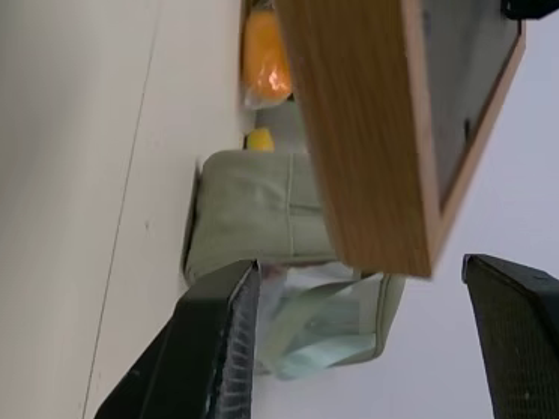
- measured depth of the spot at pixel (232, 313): 7.6cm
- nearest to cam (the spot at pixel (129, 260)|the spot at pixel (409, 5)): The spot at pixel (409, 5)
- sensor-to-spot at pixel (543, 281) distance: 8.0cm
